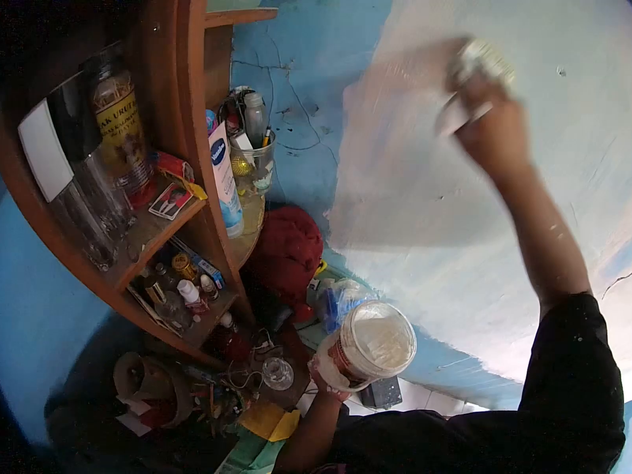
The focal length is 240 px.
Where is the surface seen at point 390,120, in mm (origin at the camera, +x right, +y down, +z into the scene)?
(112, -184, 336)

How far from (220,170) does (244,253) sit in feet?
0.444

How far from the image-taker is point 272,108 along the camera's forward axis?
0.427 m

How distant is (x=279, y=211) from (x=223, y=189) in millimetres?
273

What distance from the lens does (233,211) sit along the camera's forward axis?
338 mm

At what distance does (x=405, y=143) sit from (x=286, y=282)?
399mm

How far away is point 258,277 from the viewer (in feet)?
1.820

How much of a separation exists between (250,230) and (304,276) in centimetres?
22.9

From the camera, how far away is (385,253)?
55.2 centimetres

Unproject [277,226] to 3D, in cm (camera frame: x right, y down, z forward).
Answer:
(-8.9, -2.5, 55.9)

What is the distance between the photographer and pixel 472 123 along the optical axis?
164 millimetres

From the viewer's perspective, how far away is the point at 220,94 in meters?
0.372

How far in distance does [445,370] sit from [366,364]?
82.5 centimetres

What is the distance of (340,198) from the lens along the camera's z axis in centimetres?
51.0

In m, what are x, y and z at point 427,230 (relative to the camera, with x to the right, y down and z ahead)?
(0.216, -0.014, 0.441)

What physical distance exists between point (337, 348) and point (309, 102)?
1.424ft

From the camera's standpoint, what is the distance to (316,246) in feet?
1.933

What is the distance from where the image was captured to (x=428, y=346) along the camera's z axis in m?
0.756
